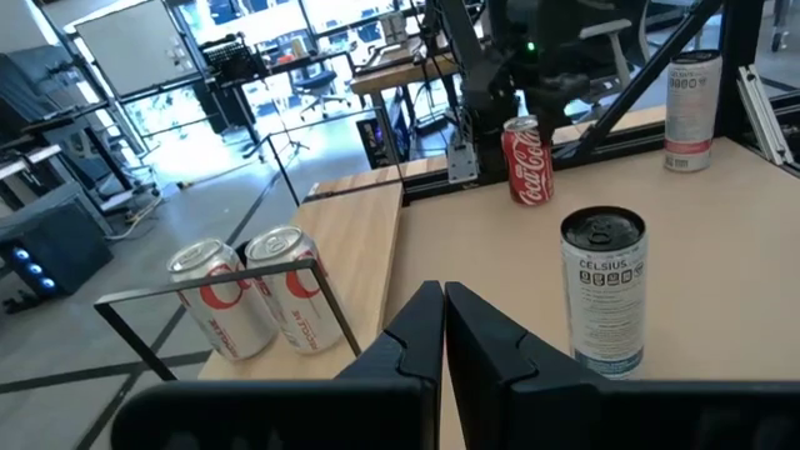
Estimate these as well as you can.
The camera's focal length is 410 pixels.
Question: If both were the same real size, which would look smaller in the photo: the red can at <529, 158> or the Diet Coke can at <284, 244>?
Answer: the red can

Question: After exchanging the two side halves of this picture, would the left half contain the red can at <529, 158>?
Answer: yes

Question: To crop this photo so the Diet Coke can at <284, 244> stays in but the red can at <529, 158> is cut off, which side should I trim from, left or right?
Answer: right

